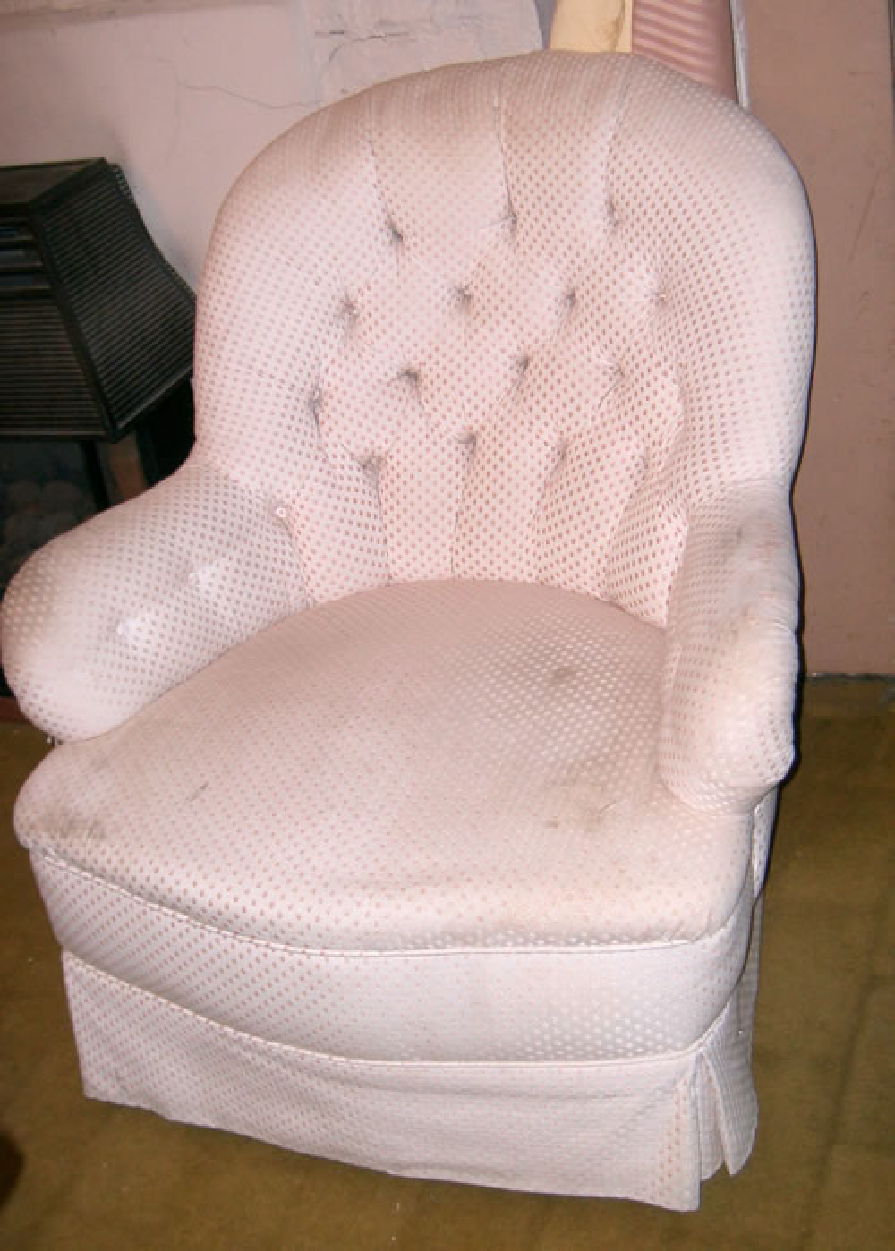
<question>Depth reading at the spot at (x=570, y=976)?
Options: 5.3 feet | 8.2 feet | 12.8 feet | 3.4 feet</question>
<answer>5.3 feet</answer>
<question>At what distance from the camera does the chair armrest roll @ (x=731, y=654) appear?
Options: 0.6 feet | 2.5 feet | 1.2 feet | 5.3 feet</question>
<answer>5.3 feet</answer>
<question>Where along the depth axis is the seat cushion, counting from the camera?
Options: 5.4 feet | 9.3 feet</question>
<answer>5.4 feet</answer>
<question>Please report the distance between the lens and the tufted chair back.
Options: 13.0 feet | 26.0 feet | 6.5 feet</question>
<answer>6.5 feet</answer>
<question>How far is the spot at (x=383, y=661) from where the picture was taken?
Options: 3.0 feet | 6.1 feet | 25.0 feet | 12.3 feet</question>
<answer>6.1 feet</answer>
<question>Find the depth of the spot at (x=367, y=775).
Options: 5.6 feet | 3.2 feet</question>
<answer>5.6 feet</answer>
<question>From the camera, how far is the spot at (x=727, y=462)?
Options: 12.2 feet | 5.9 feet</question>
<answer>5.9 feet</answer>
